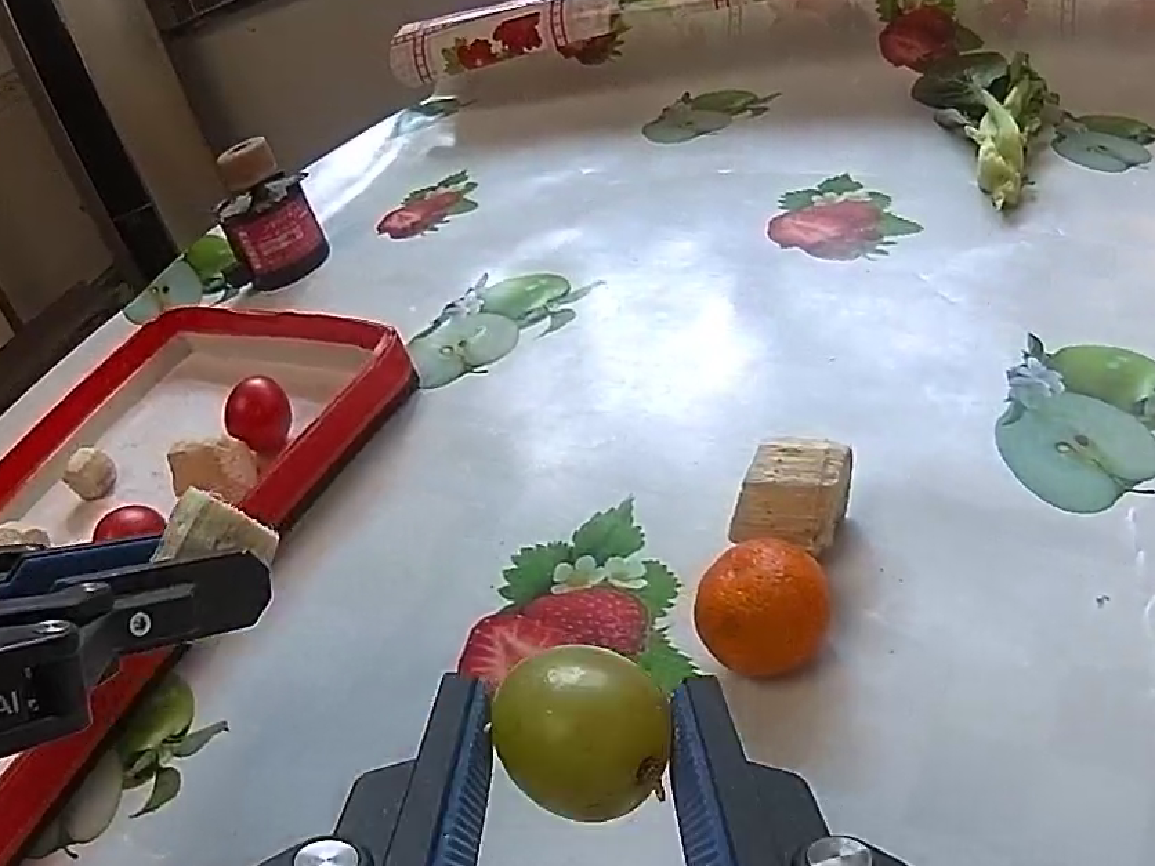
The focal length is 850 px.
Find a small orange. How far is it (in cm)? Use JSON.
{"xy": [761, 611], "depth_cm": 20.8}
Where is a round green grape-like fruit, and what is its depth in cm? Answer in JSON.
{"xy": [578, 723], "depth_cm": 10.9}
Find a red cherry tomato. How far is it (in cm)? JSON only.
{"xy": [256, 417], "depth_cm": 34.7}
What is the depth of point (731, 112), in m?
0.529
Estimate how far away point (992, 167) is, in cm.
36.3
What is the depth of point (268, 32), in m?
1.759
